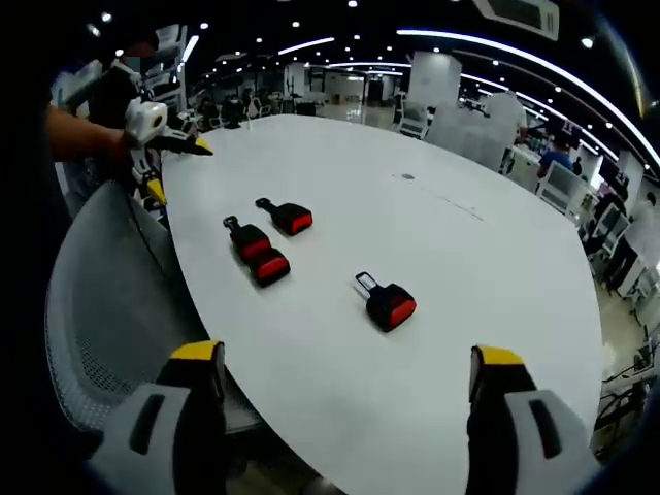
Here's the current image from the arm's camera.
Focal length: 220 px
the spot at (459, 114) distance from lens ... 35.5 in
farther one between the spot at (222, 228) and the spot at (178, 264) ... The spot at (222, 228)
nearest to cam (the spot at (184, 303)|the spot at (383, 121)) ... The spot at (184, 303)
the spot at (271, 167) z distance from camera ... 24.5 in
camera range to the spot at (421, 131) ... 96.5 in
